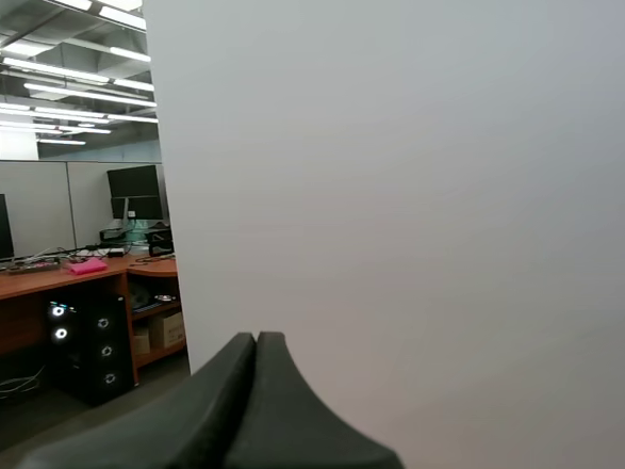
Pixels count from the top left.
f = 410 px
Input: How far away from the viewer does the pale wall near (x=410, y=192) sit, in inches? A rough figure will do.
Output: 21
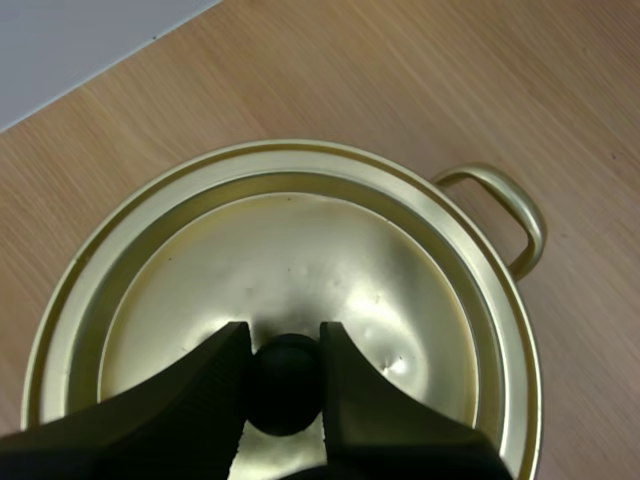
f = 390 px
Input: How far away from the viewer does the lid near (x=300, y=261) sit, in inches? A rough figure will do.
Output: 6
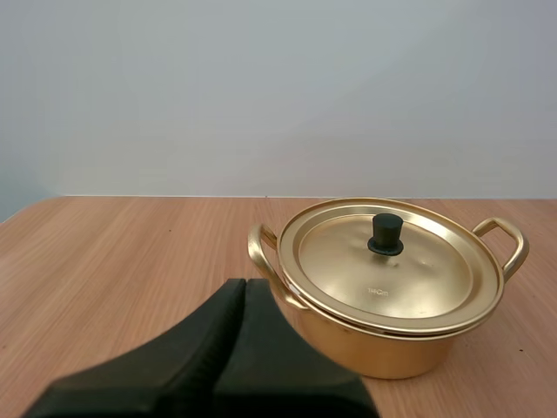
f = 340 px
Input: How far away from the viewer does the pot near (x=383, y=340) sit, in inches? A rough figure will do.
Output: 8
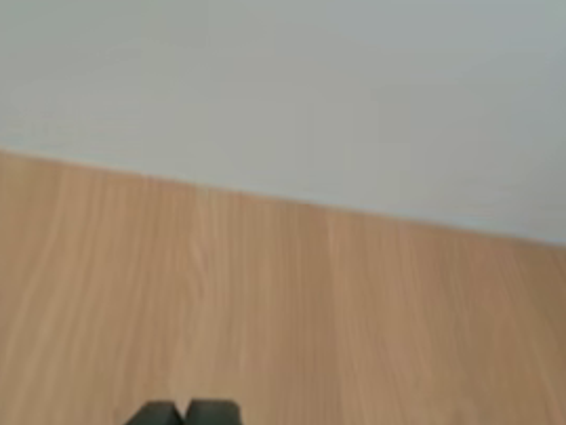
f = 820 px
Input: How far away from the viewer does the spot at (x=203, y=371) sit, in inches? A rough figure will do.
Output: 16
